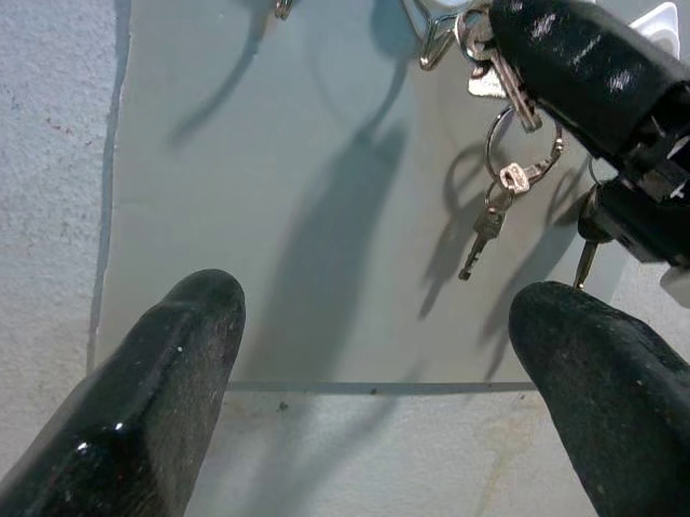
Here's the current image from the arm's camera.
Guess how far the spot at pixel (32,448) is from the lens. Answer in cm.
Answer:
5.5cm.
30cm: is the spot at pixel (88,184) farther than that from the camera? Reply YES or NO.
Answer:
NO.
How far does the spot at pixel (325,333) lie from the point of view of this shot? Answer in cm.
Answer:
23.3cm.
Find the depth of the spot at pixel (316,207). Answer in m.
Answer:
0.203m.
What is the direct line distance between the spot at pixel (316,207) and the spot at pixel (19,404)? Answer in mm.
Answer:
159mm.
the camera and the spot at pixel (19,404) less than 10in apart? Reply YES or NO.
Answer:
YES.
